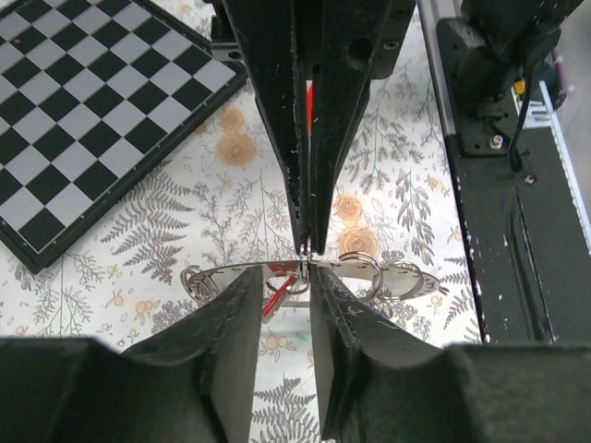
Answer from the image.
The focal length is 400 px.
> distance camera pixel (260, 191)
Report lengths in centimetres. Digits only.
42.9
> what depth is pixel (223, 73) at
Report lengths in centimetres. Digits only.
46.3
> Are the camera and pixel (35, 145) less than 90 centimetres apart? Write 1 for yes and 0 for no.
1
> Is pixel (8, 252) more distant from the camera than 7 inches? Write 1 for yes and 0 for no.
1
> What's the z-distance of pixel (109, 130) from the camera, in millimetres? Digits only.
433
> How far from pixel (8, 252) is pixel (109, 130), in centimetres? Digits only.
16.4
